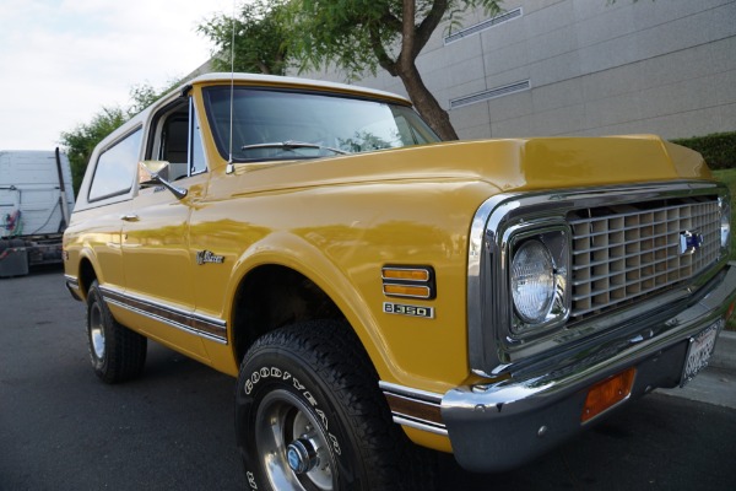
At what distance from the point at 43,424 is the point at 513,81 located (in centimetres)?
1338

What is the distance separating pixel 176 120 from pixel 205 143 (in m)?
0.95

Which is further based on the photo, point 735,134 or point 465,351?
point 735,134

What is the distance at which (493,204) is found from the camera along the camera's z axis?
5.00ft

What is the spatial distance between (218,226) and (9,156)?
14.6 m

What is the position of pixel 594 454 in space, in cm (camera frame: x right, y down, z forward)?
(110, 101, 276)

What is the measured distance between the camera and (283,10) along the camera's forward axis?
30.3ft

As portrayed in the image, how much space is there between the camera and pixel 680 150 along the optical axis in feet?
7.79

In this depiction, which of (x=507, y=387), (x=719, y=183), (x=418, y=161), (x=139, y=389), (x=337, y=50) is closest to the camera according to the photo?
(x=507, y=387)

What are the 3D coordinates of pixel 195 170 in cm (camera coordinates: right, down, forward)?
(-92, -40, 304)

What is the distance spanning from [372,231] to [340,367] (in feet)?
1.55

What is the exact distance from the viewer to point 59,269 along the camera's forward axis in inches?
626

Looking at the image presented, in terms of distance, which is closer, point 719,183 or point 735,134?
point 719,183

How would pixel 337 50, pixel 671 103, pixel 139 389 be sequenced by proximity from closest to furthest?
1. pixel 139 389
2. pixel 337 50
3. pixel 671 103

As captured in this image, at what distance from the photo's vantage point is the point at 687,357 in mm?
2045

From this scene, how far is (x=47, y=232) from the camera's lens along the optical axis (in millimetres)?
15156

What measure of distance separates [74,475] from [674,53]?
12667mm

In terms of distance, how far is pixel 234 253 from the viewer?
2402 mm

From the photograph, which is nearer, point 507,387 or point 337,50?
point 507,387

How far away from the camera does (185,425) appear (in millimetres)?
3557

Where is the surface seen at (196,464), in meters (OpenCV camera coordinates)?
(-0.90, 1.15, 2.99)

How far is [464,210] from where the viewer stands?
5.11 ft

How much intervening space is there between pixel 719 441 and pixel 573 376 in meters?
1.79
